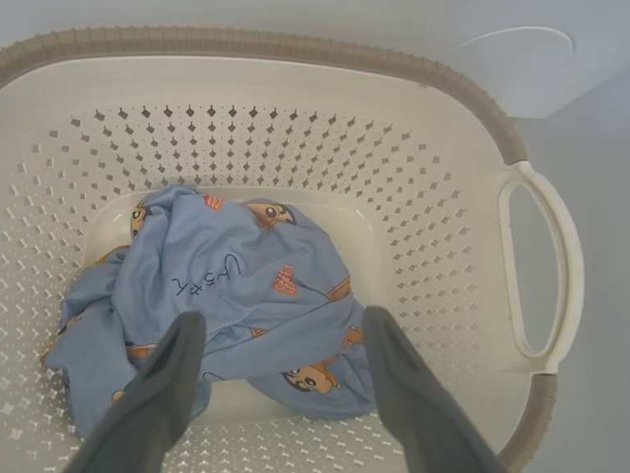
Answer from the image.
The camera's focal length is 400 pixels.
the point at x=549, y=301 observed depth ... 38.1 centimeters
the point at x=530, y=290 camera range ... 38.0 centimeters
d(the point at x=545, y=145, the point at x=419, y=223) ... 21.4 centimeters
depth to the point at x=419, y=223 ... 29.6 centimeters
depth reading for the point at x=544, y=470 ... 34.6 centimeters
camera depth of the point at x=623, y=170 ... 43.6 centimeters
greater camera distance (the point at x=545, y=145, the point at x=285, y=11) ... the point at x=545, y=145
